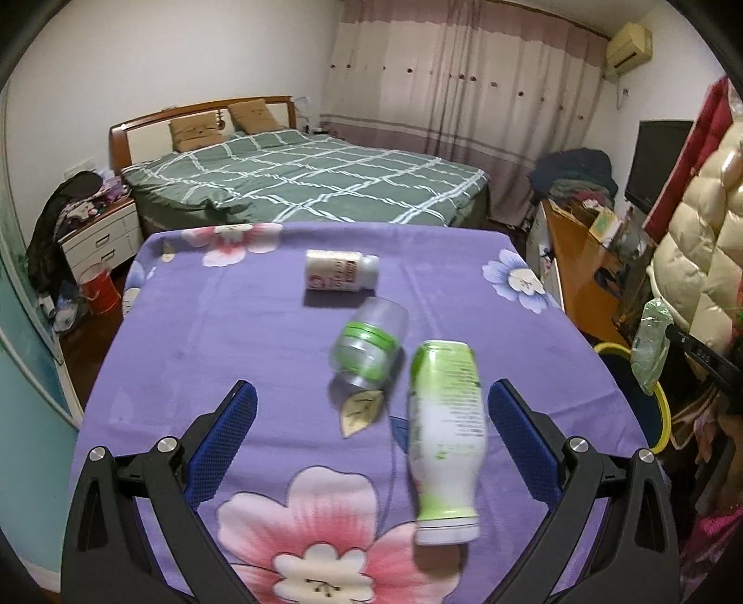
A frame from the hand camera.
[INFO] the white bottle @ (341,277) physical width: 0.046 m
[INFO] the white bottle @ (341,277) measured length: 0.083 m
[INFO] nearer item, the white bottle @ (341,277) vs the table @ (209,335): the table
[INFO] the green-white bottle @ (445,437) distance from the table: 0.245 m
